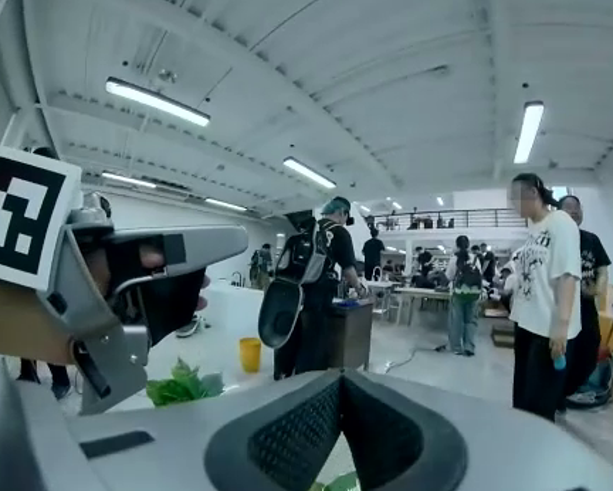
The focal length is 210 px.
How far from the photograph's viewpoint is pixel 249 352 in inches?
72.10

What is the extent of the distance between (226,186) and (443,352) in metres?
5.450

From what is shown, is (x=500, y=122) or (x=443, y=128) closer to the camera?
(x=500, y=122)

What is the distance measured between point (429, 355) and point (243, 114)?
378.7 cm

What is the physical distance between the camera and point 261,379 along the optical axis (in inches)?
66.19

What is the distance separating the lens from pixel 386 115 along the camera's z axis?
2246 mm

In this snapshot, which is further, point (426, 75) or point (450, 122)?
point (450, 122)

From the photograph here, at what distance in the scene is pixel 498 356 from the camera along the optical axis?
1798mm

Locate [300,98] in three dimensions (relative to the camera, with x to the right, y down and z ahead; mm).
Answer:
(-110, -1563, 2088)

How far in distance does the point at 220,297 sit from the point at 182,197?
3392mm

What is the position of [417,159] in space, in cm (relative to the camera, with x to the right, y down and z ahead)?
(174.9, -142.9, 306.7)

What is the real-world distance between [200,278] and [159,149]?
4.388 m

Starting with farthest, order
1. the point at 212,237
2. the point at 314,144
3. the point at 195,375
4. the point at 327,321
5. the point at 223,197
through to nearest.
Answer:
the point at 223,197 → the point at 314,144 → the point at 327,321 → the point at 195,375 → the point at 212,237

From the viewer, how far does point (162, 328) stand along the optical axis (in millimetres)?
158

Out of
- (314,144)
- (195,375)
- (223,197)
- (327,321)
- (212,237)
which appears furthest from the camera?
(223,197)

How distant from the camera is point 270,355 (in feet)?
7.280

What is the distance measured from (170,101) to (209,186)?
3256 mm

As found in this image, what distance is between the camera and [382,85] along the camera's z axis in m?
1.817

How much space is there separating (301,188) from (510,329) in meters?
4.927

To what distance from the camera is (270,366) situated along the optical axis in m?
1.944

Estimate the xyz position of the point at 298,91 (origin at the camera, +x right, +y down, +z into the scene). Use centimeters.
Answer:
(-12.7, -161.0, 202.9)

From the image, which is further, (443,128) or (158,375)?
(443,128)

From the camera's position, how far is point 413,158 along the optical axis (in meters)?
3.045
